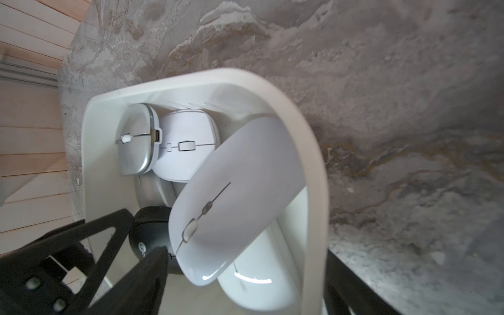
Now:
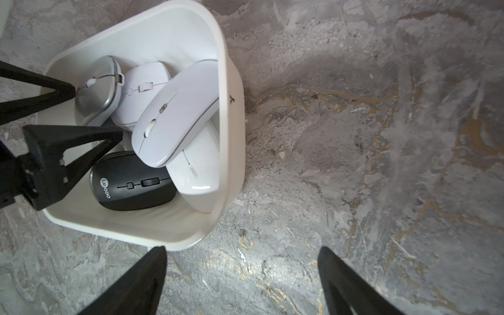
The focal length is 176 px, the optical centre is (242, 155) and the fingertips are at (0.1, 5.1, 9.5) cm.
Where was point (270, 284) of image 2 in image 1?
out of view
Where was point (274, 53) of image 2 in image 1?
[401, 76]
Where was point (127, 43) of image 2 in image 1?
[165, 94]
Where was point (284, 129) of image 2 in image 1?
[440, 213]
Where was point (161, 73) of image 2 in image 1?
[206, 128]
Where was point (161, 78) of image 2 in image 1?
[205, 138]
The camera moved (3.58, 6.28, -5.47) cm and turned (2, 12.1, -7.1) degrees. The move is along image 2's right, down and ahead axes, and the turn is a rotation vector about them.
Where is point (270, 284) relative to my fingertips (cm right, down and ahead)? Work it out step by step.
Same point in image 1: out of view, so can't triangulate
Depth: about 16.1 cm
Right of the camera: about 2.6 cm
Down from the camera: about 11.1 cm
From the fingertips = (right, down, depth) - fingertips = (2.6, 11.1, 16.1) - (0.1, 5.1, 9.5) = (2.5, 6.0, 6.6) cm
If I closed now, would that point be between the fingertips? no
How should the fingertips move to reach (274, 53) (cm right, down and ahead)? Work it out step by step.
Same point in image 1: (401, 76)
Lens distortion: small
Corrected for the turn = (401, 76) rotated by (-2, -12.1, 7.1) degrees = (349, 109)
Parallax in x = 349 - 274 = 75 px
Pixels from centre = 349 - 242 = 107 px
Depth = (focal length * move right - pixels from centre * move ahead) / parallax = (176 * 3.58 - 107 * (-5.47)) / 75 = (630.08 - (-585.29)) / 75 = 1215.37 / 75 = 16.2 cm
Right of the camera: about 3.1 cm
Down from the camera: about -8.6 cm
From the fingertips = (right, down, depth) - fingertips = (3.1, -8.6, 16.2) - (0.1, 5.1, 9.5) = (3.0, -13.7, 6.7) cm
If I closed now, would that point be between the fingertips? no
